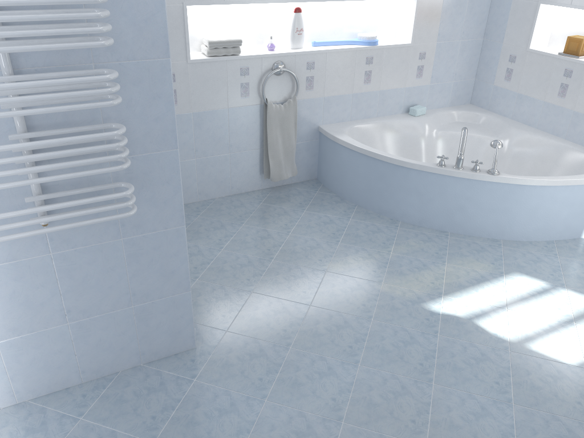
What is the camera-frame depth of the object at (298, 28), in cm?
354.7
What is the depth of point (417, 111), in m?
4.14
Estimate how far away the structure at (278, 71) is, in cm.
353.9
